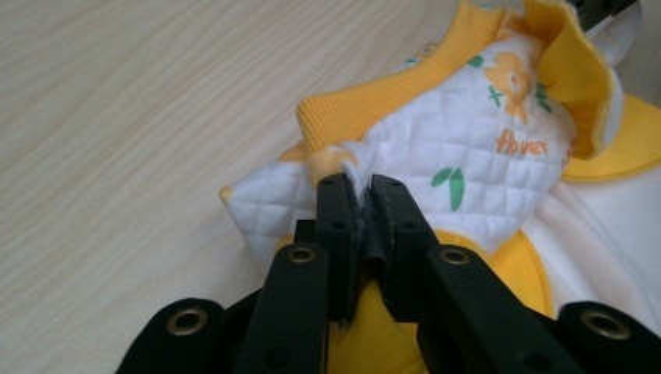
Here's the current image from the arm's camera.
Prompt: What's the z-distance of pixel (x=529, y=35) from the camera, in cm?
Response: about 14.5 centimeters

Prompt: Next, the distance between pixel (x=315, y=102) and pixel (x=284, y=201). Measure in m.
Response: about 0.035 meters

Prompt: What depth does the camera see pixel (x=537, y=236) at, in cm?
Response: about 15.4 centimeters

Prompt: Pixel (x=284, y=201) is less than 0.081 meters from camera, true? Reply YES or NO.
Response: NO

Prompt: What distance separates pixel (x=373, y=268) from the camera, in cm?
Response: about 8.5 centimeters

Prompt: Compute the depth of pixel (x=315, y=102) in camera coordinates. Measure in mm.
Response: about 113 millimeters

